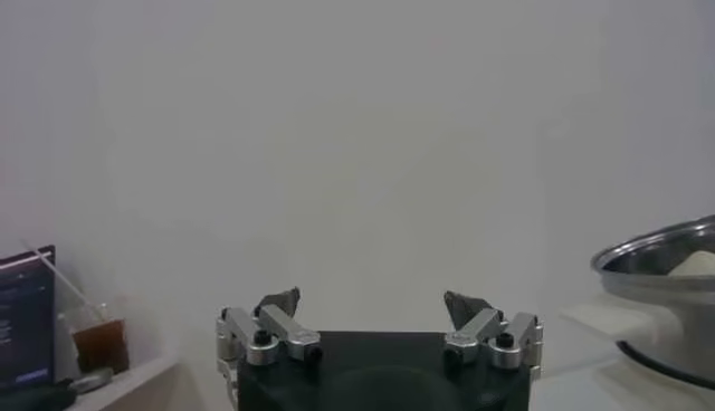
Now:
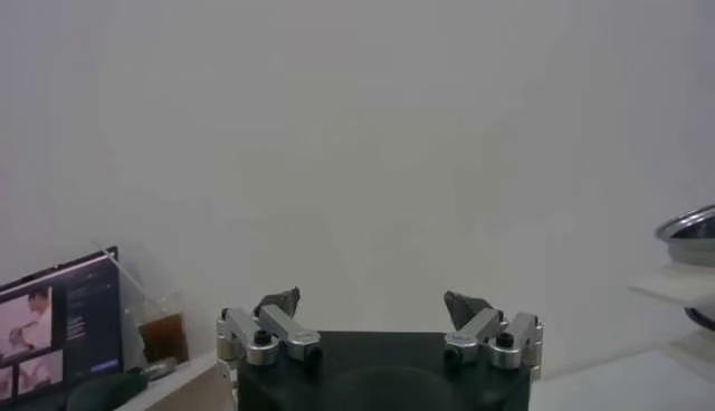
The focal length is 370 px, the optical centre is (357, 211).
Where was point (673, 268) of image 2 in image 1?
[605, 299]
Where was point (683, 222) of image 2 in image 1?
[616, 251]
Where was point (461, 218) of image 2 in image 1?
[417, 232]
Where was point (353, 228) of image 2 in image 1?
[309, 237]
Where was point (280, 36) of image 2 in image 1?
[243, 36]
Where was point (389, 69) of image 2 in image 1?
[353, 79]
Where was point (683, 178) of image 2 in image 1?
[623, 203]
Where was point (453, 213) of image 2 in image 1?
[409, 227]
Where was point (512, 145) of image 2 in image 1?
[469, 163]
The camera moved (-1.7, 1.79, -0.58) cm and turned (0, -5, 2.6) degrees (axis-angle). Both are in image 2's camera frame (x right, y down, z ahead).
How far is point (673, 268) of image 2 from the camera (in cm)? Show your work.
In image 1: (605, 299)
Lens distortion: small
Without the rotation = (605, 299) rotated by (0, 5, -2.6) degrees = (659, 292)
Shift in y = 292 - 268 = 24 px
Pixels from centre = 292 - 211 = 81 px
Depth = (focal length · move down - pixels from centre · move ahead) / shift = (370 · 1.79 - 81 · (-0.58)) / 24 = (662.3 - (-46.98)) / 24 = 709.28 / 24 = 29.6 cm
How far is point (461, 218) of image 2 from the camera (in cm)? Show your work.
In image 1: (417, 232)
Lens distortion: small
Without the rotation = (417, 232) rotated by (0, 5, -2.6) degrees = (452, 229)
Shift in y = 229 - 218 = 11 px
Pixels from centre = 229 - 211 = 18 px
Depth = (focal length · move down - pixels from centre · move ahead) / shift = (370 · 1.79 - 18 · (-0.58)) / 11 = (662.3 - (-10.44)) / 11 = 672.74 / 11 = 61.2 cm
